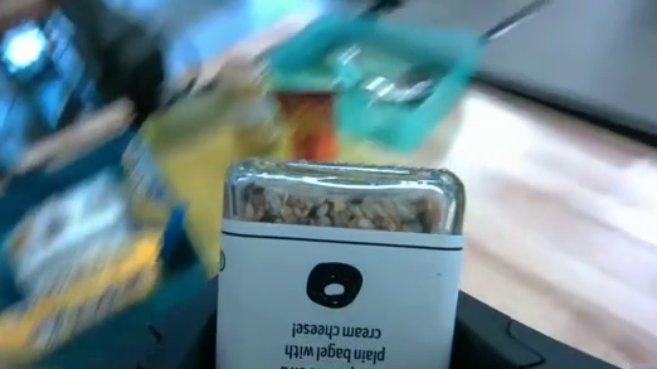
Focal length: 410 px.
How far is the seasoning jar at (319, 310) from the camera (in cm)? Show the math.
Actual size ≈ 4.1 cm
Opposite edges: (217, 305), (455, 317)
Size in the image = √((455 - 217)² + (317 - 305)²) = 238 px
Depth = focal length · actual size / size in the image = 410 · 4.1 / 238 = 7.1 cm
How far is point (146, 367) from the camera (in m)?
0.060
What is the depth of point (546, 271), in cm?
36.8
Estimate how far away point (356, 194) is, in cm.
7.1
